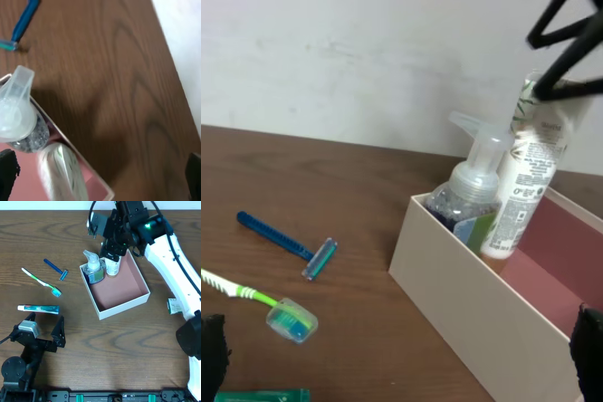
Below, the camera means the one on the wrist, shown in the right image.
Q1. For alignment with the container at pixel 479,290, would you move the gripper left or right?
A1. right

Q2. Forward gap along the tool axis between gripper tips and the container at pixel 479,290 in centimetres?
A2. 14.6 cm

